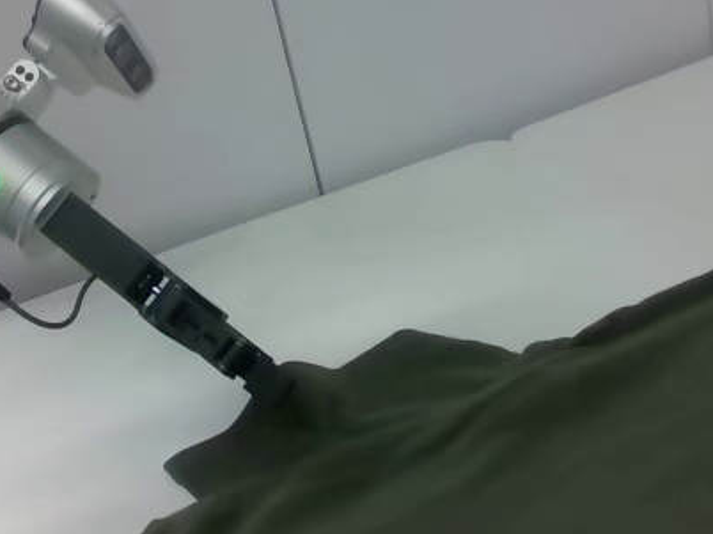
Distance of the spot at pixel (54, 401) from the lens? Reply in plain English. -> The depth at the spot at pixel (54, 401) is 0.662 meters.
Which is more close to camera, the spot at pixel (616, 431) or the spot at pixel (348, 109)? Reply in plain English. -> Of the spot at pixel (616, 431) and the spot at pixel (348, 109), the shallower in depth is the spot at pixel (616, 431).
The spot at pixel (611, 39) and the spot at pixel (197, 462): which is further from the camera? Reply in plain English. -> Of the spot at pixel (611, 39) and the spot at pixel (197, 462), the one with the larger depth is the spot at pixel (611, 39).
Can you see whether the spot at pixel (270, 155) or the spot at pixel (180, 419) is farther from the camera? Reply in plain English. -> When the spot at pixel (270, 155) and the spot at pixel (180, 419) are compared by camera distance, the farther is the spot at pixel (270, 155).
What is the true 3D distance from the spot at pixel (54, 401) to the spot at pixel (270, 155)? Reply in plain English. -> The distance separating the spot at pixel (54, 401) and the spot at pixel (270, 155) is roughly 0.309 meters.
